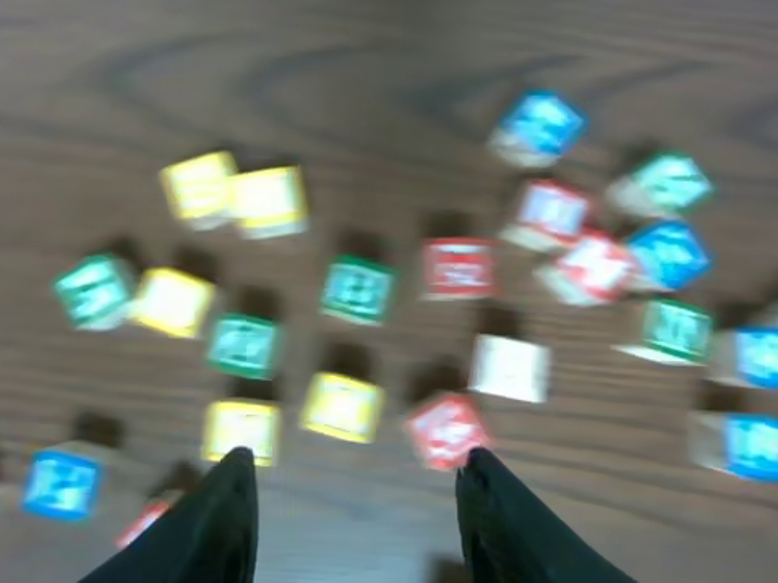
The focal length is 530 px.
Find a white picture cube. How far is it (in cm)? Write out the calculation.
Position in the image: (509, 361)
Edge pixels: (506, 398), (515, 340)
Span in pixels = sqrt((515 - 506)**2 + (398 - 340)**2) = 59 px
True span ~ 3.1 cm
Distance = focal length * true span / span in pixels = 530 * 3.1 / 59 = 27.8 cm
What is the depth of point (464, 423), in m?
0.27
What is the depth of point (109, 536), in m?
0.29
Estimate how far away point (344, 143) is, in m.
0.32
